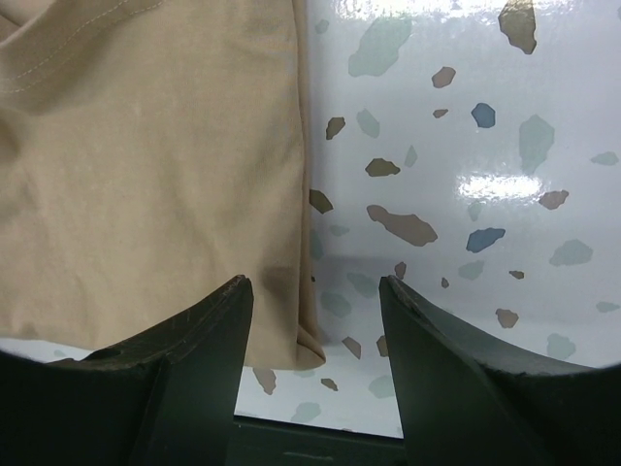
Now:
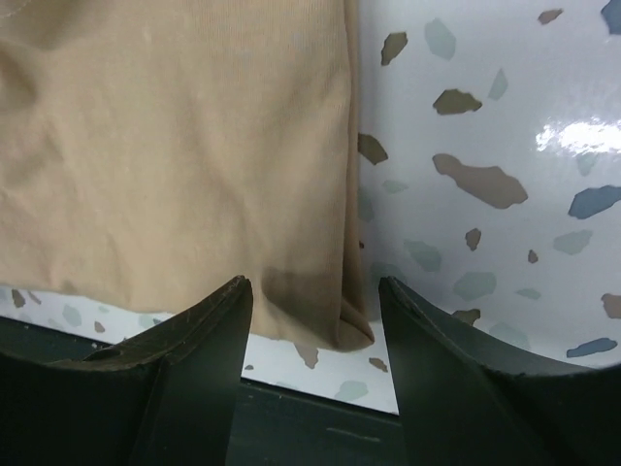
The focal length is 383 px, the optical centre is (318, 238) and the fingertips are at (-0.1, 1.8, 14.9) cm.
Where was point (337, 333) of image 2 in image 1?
[294, 355]
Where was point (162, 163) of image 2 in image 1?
[140, 212]
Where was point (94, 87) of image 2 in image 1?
[79, 147]
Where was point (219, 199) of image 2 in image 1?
[192, 242]
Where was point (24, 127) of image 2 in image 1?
[3, 180]
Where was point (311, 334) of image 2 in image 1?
[273, 356]
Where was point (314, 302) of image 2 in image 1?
[275, 327]
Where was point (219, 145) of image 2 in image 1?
[195, 197]
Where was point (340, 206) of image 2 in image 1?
[296, 246]
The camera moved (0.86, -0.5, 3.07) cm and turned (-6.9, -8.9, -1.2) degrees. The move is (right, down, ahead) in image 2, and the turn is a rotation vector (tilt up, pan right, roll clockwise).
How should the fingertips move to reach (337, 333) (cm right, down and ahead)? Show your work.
In image 1: (294, 355)
Lens distortion: small
With the camera's turn undone = (294, 355) rotated by (6.9, 8.9, 1.2) degrees = (352, 306)
Disparity in y = 306 - 333 = -27 px
Pixels from centre = 306 - 238 = 68 px
Depth = (focal length * move down - pixels from centre * move ahead) / disparity = (383 * (-0.5) - 68 * 3.07) / (-27) = (-191.5 - 208.76) / (-27) = -400.26 / (-27) = 14.8 cm
Right of the camera = (x - centre x) * depth / focal length = (337 - 318) * 14.8 / 383 = 0.7 cm
Down from the camera = (y - centre y) * depth / focal length = (333 - 238) * 14.8 / 383 = 3.7 cm
Offset = (right, down, depth) - fingertips = (0.7, 3.7, 14.8) - (-0.1, 1.8, 14.9) = (0.8, 1.9, -0.1) cm
Between the fingers? maybe
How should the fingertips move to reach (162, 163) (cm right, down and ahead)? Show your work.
In image 1: (140, 212)
Lens distortion: small
With the camera's turn undone = (140, 212) rotated by (6.9, 8.9, 1.2) degrees = (207, 165)
Disparity in x = 207 - 162 = 45 px
Pixels from centre = 207 - 318 = -111 px
Depth = (focal length * move right - pixels from centre * move ahead) / disparity = (383 * 0.86 - (-111) * 3.07) / 45 = (329.38 - (-340.77)) / 45 = 670.15 / 45 = 14.9 cm
Right of the camera = (x - centre x) * depth / focal length = (162 - 318) * 14.9 / 383 = -6.1 cm
Down from the camera = (y - centre y) * depth / focal length = (163 - 238) * 14.9 / 383 = -2.9 cm
Offset = (right, down, depth) - fingertips = (-6.1, -2.9, 14.9) - (-0.1, 1.8, 14.9) = (-6.0, -4.7, 0.0) cm
Between the fingers? no
